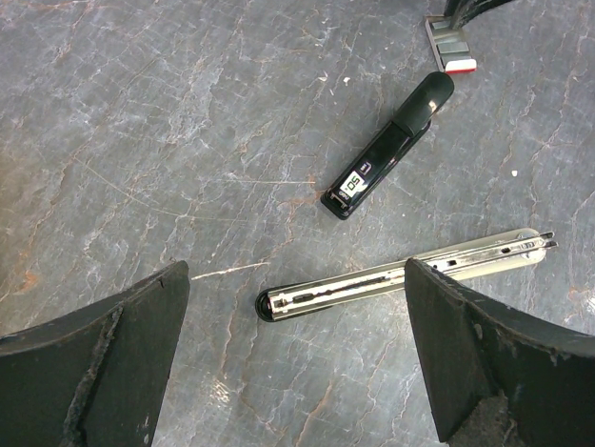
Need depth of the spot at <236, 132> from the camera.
Around 36.5 cm.

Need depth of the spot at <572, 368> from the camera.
Around 5.8 cm.

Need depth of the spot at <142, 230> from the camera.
Around 33.2 cm.

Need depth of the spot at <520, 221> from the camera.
Around 37.7 cm.

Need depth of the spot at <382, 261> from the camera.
Around 35.0 cm.

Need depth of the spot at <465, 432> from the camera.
Around 9.6 cm.

